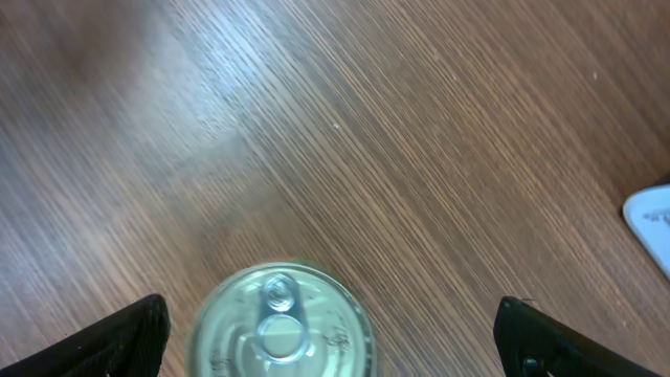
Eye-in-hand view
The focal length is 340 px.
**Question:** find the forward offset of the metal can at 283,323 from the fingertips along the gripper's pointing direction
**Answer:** 0.034 meters.

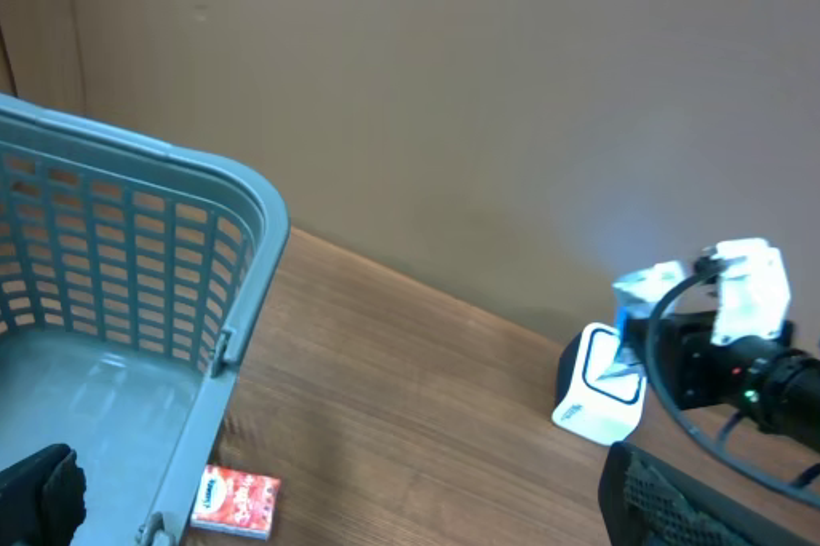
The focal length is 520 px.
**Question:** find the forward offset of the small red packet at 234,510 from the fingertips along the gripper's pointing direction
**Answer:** 0.261 meters.

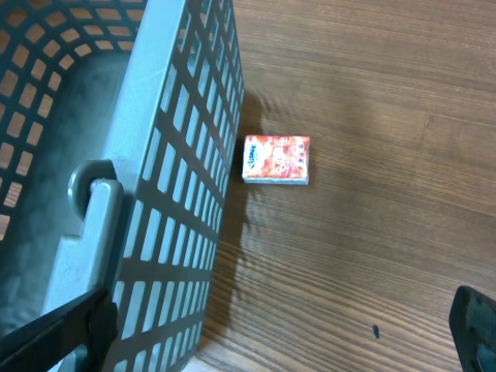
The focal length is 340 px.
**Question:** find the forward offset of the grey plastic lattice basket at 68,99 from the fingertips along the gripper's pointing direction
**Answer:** 0.343 meters.

